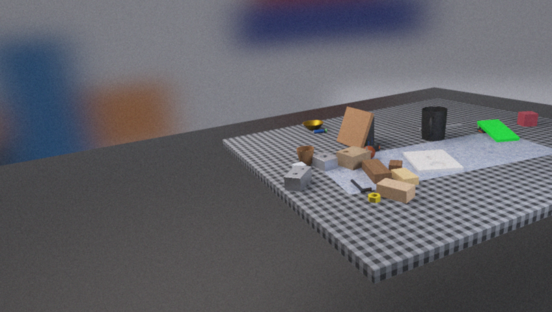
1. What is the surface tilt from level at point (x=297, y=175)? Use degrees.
4
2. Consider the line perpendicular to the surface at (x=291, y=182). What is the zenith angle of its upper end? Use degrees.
90
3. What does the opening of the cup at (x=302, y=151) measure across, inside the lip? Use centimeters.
5
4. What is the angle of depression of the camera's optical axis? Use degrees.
19
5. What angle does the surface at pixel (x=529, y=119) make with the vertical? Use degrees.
0
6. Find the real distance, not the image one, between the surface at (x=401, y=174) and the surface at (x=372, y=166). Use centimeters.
8
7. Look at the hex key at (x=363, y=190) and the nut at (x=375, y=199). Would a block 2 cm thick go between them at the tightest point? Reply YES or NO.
YES
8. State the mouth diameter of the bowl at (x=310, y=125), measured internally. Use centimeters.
8
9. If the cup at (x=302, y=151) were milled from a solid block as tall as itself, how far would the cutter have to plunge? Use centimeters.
5
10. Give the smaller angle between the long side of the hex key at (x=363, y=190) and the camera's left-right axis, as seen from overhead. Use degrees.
78
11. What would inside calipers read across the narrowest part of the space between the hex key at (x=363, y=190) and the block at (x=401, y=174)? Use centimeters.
8
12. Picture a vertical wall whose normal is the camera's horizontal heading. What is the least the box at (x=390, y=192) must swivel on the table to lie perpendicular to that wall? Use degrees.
44
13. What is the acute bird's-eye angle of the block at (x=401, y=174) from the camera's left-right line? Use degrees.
79
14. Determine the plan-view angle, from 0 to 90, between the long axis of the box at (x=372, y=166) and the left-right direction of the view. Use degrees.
85
